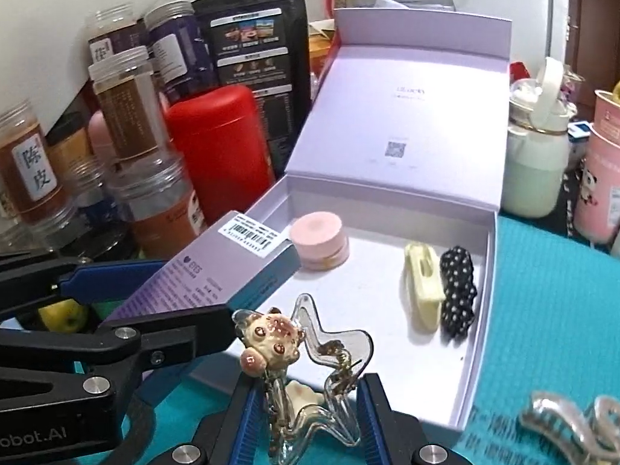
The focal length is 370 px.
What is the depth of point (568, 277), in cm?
30.5
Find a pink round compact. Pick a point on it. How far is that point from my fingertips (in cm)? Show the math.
Where the fingertips would meet: pixel (313, 387), depth ≈ 12.9 cm
Pink round compact: pixel (318, 236), depth ≈ 33.1 cm
Ahead = object depth - fingertip depth = 33.1 - 12.9 = 20.2 cm
Right of the fingertips ≈ 0.7 cm
Down from the fingertips ≈ -8.0 cm
Distance = √(ahead² + right² + down²) = √(20.2² + 0.7² + (-8.0)²) = 21.7 cm
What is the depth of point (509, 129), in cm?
33.4
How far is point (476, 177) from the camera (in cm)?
31.8
